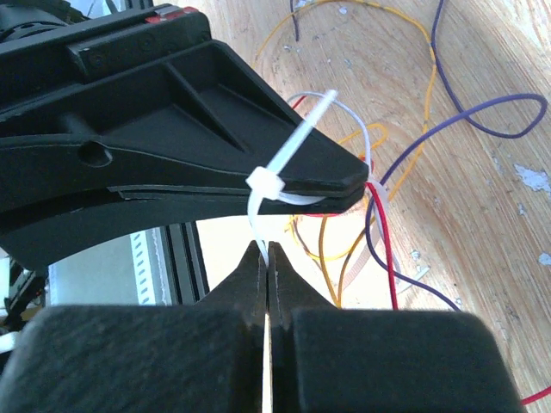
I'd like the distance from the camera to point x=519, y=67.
It's roughly 154mm from the lens.

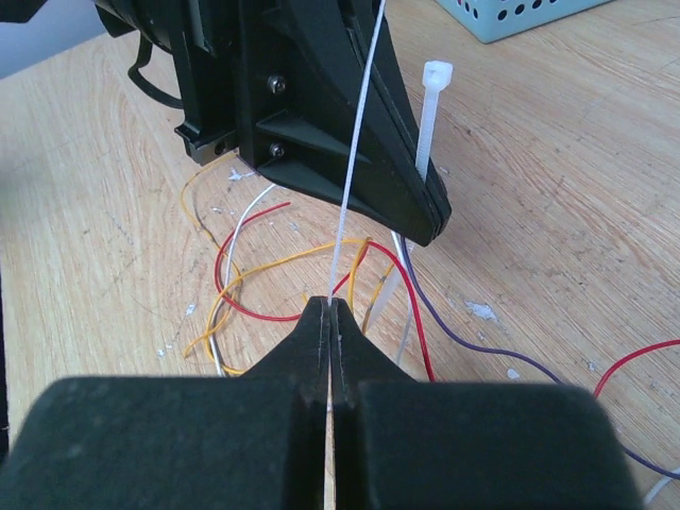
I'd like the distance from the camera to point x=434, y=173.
It's roughly 153mm from the lens.

